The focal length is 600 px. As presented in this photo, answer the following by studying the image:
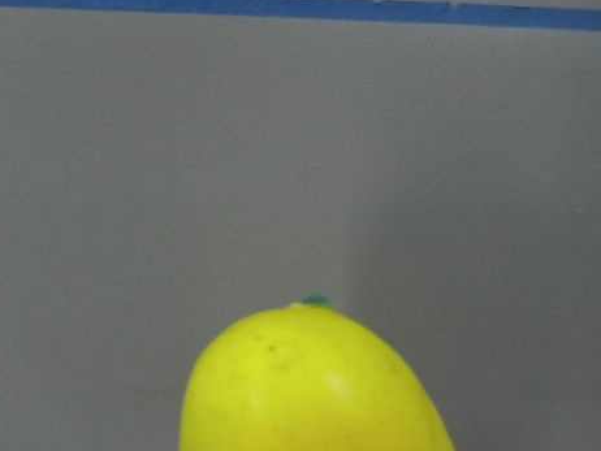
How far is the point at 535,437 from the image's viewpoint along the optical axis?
0.818 feet

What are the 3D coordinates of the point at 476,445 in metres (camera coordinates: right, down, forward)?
(0.070, 0.088, 0.246)

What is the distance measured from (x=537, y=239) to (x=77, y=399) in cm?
19.5

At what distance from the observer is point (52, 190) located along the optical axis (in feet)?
0.765

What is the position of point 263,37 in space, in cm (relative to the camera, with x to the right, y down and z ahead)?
(-1.5, -7.8, 24.8)

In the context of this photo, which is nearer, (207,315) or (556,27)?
(207,315)

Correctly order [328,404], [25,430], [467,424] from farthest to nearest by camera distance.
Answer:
[467,424]
[25,430]
[328,404]

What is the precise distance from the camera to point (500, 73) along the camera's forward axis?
0.259 meters

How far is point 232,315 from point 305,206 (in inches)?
2.06

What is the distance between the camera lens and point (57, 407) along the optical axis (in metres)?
0.228

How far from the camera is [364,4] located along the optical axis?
25.5cm

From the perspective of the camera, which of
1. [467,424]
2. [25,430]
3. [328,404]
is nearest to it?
[328,404]

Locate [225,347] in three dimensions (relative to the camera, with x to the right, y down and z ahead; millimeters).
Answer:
(-19, 31, 154)

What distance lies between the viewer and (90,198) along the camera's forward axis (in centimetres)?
23.5

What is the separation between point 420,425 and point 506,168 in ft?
0.476

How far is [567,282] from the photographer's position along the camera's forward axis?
256 mm

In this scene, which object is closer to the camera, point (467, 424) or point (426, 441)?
point (426, 441)

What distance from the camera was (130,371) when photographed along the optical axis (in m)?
0.232

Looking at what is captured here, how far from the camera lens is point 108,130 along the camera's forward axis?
238 millimetres

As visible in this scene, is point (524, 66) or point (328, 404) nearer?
point (328, 404)

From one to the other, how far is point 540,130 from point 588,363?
0.099m

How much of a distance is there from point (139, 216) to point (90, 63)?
6.5cm

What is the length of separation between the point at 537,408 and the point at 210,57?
7.70 inches
